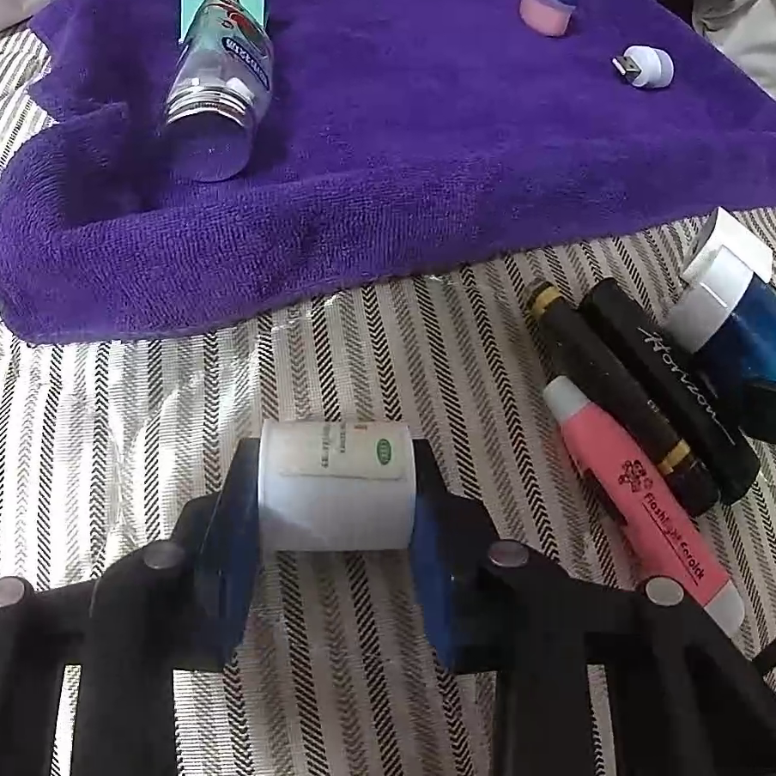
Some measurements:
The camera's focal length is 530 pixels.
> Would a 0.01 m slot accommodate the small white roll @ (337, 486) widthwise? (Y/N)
N.
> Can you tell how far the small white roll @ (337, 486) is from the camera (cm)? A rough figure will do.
That's 10 cm.
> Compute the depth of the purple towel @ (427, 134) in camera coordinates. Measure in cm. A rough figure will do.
Somewhere near 19 cm.
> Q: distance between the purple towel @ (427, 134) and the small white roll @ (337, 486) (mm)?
Roughly 142 mm.
